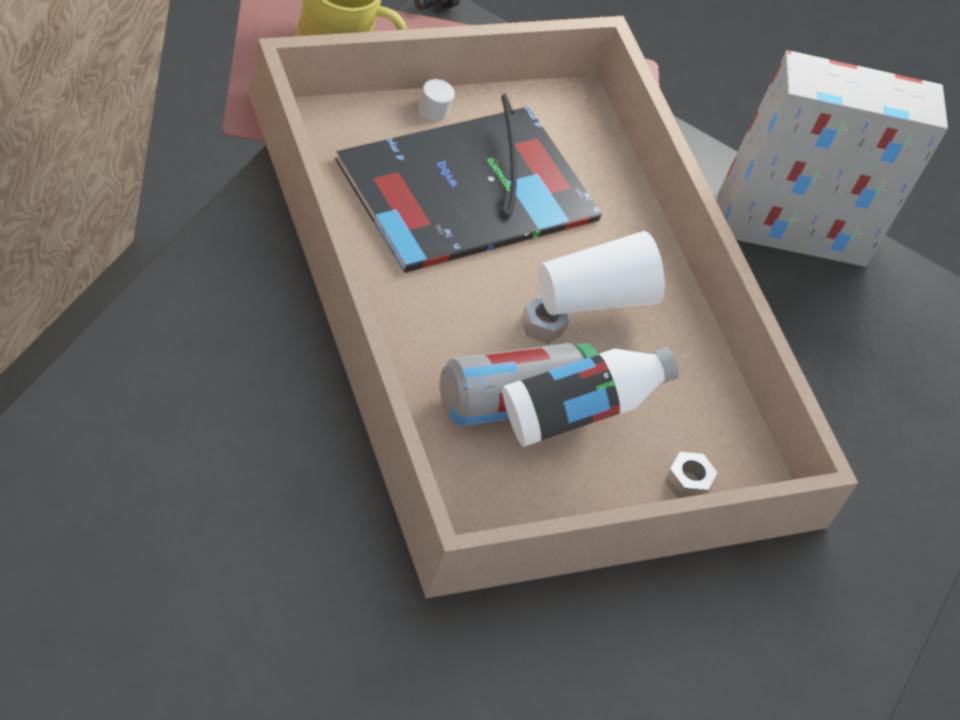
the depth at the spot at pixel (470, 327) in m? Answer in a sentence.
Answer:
From the look of it, the spot at pixel (470, 327) is 1.91 meters from the camera.
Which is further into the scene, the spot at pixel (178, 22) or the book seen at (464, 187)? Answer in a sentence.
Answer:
Given the spot at pixel (178, 22) and the book seen at (464, 187), the farther one from the lens is the spot at pixel (178, 22).
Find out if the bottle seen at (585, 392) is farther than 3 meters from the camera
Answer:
Nope
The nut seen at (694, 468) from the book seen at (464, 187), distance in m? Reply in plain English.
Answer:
Straight-line distance, the nut seen at (694, 468) to the book seen at (464, 187): 0.38 meters.
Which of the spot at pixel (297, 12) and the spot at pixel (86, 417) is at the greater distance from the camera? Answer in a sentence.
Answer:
From the camera's viewpoint, the farther of the spot at pixel (297, 12) and the spot at pixel (86, 417) is the spot at pixel (297, 12).
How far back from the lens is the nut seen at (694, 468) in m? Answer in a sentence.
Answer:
The nut seen at (694, 468) is at a depth of 1.85 meters.
